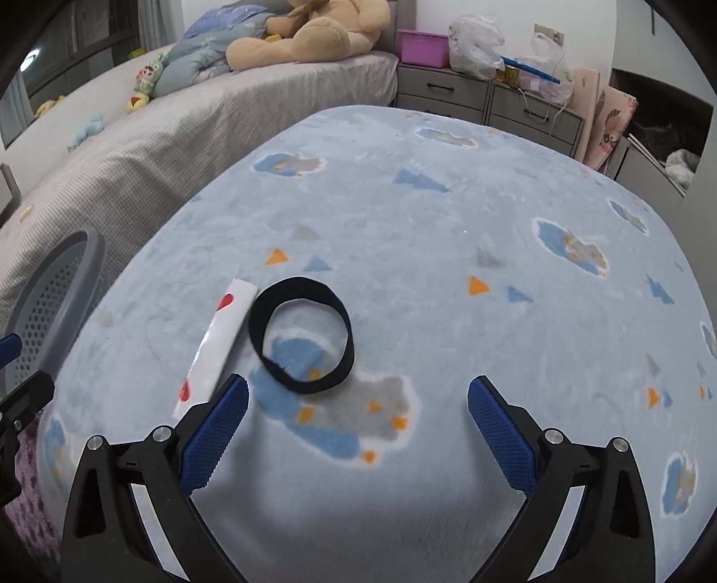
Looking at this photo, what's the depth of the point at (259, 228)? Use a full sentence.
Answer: From the viewpoint of this photo, the point at (259, 228) is 19.8 centimetres away.
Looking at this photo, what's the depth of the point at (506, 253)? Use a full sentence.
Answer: From the viewpoint of this photo, the point at (506, 253) is 17.9 centimetres away.
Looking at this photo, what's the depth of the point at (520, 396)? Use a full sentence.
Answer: From the viewpoint of this photo, the point at (520, 396) is 11.9 centimetres away.
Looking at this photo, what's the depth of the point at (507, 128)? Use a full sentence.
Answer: From the viewpoint of this photo, the point at (507, 128) is 97.9 centimetres away.
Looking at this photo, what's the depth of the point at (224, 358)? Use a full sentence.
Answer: From the viewpoint of this photo, the point at (224, 358) is 12.4 centimetres away.
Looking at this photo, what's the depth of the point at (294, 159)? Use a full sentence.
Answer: From the viewpoint of this photo, the point at (294, 159) is 26.6 centimetres away.
